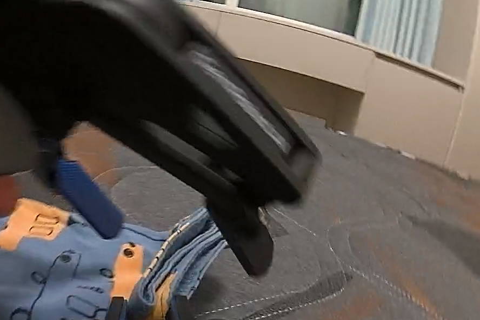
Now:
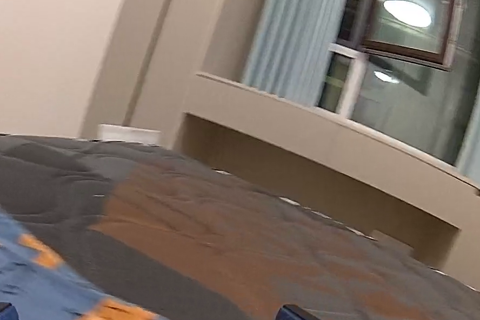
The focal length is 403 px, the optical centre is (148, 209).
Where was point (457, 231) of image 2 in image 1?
[361, 95]
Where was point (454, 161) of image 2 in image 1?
[353, 32]
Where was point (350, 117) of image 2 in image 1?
[237, 5]
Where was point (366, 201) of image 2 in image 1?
[267, 81]
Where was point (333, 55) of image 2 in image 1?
out of view
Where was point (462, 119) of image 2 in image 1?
out of view
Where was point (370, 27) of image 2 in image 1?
out of view
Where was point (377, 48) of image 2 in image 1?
out of view
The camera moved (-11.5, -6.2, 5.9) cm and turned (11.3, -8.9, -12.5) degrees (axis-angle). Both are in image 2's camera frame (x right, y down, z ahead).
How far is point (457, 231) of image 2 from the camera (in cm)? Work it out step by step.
Match in image 1: (361, 95)
Lens distortion: too large to triangulate
Depth by eye ≈ 132.9 cm
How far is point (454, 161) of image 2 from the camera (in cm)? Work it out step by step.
Match in image 1: (353, 32)
Lens distortion: too large to triangulate
Depth by eye ≈ 190.7 cm
